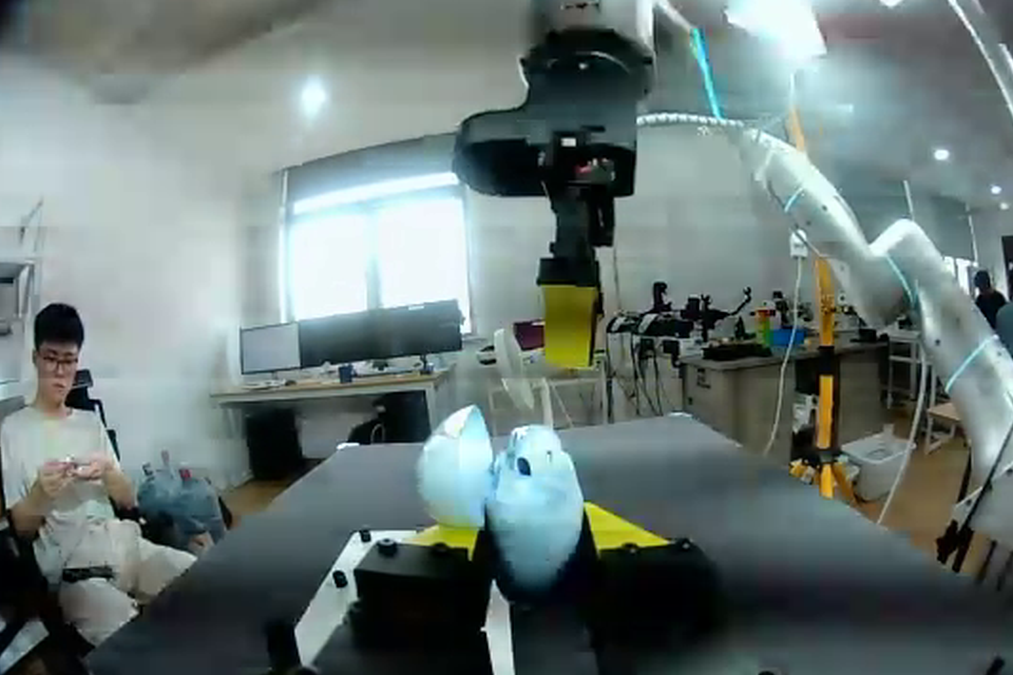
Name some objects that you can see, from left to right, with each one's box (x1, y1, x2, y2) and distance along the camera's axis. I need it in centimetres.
white desk: [211, 367, 452, 430], 208.8 cm
black computer monitor: [239, 323, 302, 375], 235.3 cm
black computer tower: [245, 409, 308, 481], 242.5 cm
black computer monitor: [298, 312, 380, 369], 241.3 cm
black computer monitor: [378, 299, 462, 357], 246.8 cm

